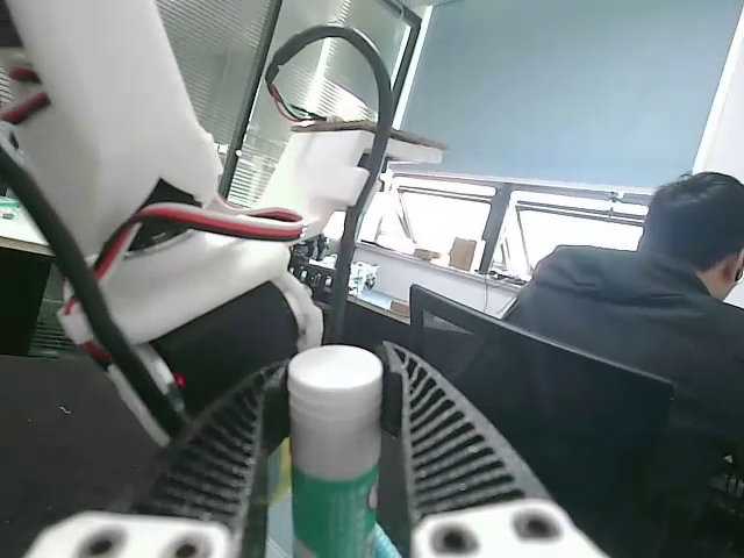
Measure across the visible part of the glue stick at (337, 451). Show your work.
True size ≈ 2.1 cm
Edge pixels: (291, 451), (380, 451)
Apparent size = 380 − 291 = 89 px
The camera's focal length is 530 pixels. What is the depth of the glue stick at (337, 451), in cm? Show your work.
Depth = focal length × true size ÷ apparent size = 530 × 2.1 ÷ 89 = 12.5 cm
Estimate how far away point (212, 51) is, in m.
3.00
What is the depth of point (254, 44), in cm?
311.0
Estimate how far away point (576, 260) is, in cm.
90.4
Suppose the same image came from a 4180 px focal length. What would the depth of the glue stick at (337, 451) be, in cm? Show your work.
Depth = focal length × true size ÷ apparent size = 4180 × 2.1 ÷ 89 = 98.6 cm
